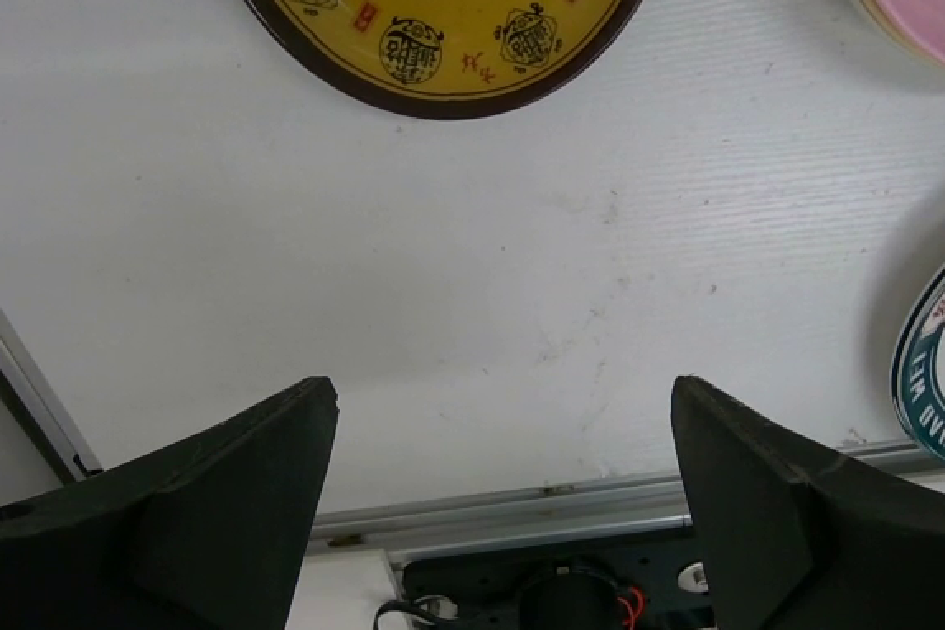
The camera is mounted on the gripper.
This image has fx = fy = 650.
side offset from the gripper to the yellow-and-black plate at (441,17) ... Left by 2.3 cm
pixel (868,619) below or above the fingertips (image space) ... Below
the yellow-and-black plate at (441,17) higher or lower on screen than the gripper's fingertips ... Higher
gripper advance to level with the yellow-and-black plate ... 14.6 cm
